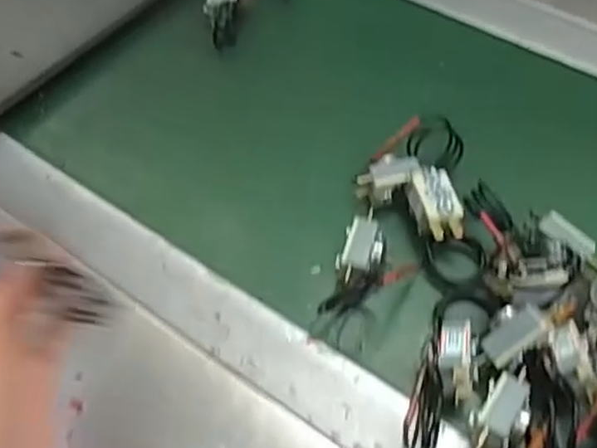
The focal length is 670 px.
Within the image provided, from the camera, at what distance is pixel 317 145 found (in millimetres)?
668

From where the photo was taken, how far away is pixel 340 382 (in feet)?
1.355

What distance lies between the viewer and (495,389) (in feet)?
1.262

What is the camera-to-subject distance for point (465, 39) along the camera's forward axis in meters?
0.637

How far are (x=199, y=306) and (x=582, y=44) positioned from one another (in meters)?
0.413

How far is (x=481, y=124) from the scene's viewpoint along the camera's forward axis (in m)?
0.654

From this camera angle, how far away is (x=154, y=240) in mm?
484

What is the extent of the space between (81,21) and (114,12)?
32 millimetres

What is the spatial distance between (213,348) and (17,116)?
276mm

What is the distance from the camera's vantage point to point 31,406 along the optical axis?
0.307m

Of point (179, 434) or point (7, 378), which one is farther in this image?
point (179, 434)

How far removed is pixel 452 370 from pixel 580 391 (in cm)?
7.2

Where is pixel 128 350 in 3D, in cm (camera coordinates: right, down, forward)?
(-10.7, 8.0, 42.3)

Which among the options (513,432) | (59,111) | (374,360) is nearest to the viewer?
(513,432)

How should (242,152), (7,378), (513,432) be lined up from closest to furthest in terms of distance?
1. (7,378)
2. (513,432)
3. (242,152)

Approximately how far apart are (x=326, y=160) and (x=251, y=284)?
0.153m

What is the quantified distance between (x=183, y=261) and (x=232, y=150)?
0.640 ft

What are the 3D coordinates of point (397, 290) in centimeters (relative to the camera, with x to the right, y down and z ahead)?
(6.9, 4.6, 46.1)

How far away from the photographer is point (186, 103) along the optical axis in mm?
624

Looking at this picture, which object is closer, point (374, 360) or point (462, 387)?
point (462, 387)

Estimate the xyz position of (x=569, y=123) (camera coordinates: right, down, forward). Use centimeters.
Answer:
(25.3, -9.4, 61.5)

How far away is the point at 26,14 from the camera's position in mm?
616

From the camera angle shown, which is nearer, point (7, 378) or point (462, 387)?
point (7, 378)
